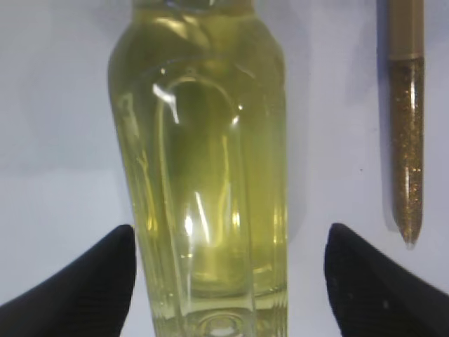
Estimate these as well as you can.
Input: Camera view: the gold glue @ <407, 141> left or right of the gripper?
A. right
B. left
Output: A
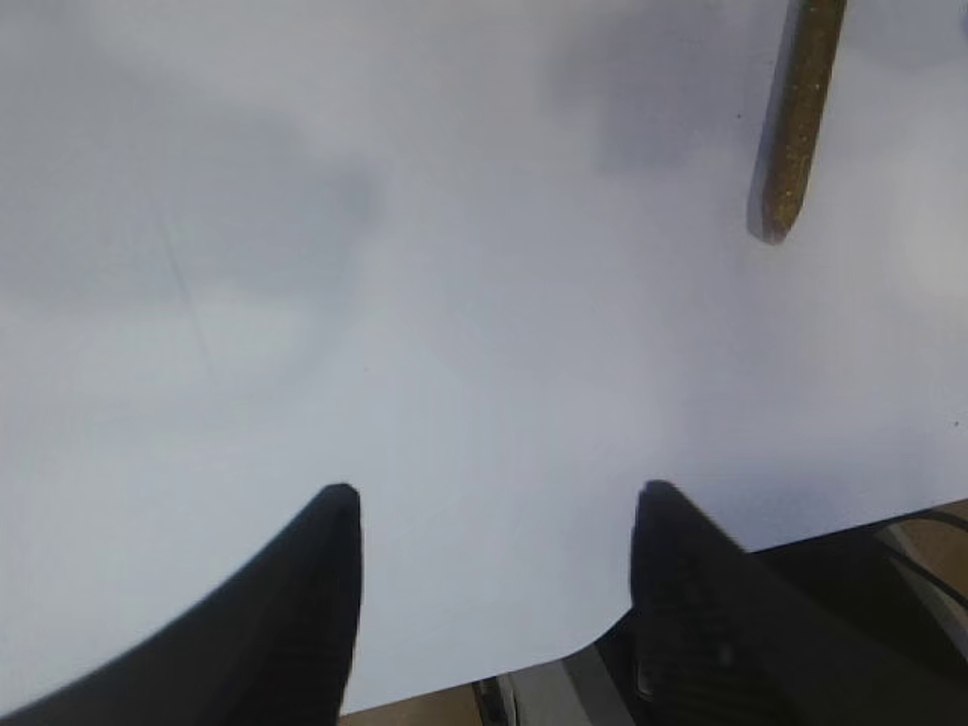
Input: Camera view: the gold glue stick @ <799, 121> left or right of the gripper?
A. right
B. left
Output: A
